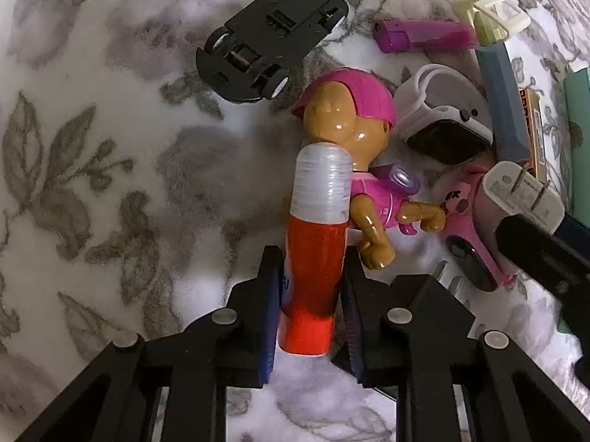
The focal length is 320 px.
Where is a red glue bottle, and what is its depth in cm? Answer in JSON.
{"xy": [314, 242], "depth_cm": 9.9}
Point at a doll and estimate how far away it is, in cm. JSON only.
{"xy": [347, 107], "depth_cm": 10.8}
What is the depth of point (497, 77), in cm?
14.2
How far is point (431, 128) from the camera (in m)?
0.14
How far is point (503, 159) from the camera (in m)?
0.15
